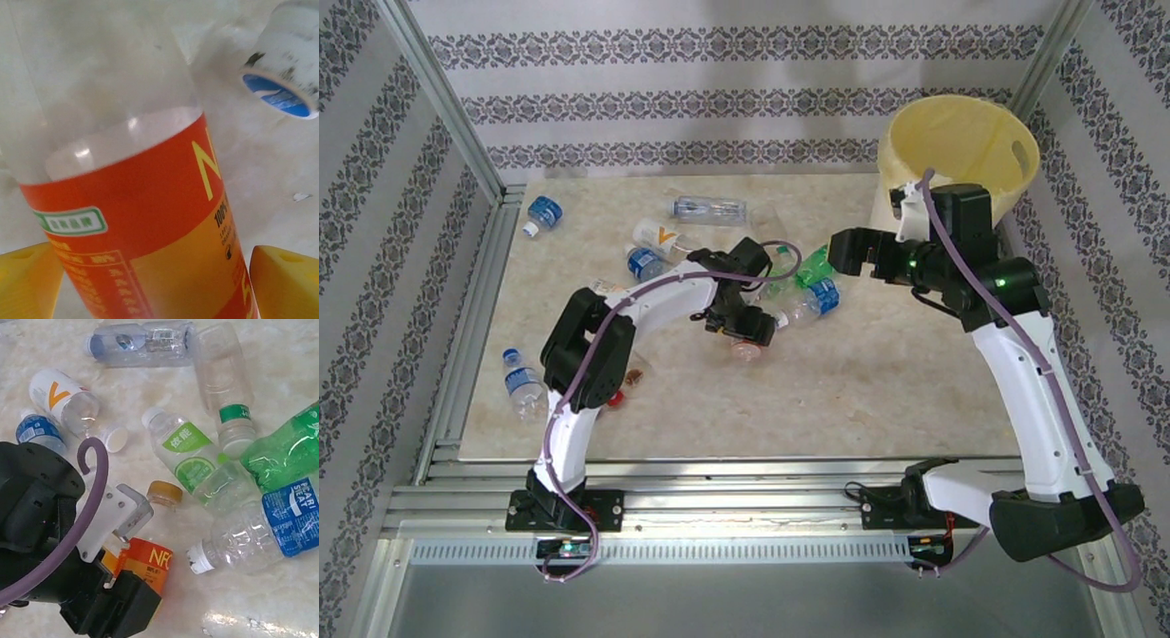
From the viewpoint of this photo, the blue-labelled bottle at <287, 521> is 345 millimetres away.
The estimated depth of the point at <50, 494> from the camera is 235 millimetres.
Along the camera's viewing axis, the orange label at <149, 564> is 397 millimetres out.
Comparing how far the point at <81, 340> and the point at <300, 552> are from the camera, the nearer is the point at <300, 552>.
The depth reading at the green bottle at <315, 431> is 364 millimetres.
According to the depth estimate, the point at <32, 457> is 243 millimetres from the camera.
